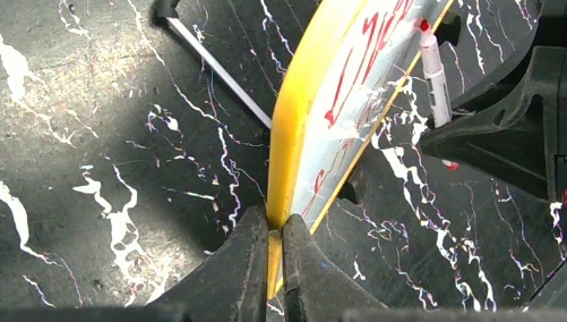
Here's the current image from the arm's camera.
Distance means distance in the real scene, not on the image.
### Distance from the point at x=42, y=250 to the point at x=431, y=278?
roughly 272mm

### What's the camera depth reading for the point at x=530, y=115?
roughly 211mm

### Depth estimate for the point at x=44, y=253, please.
roughly 249mm

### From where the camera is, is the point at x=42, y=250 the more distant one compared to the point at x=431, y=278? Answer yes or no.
no

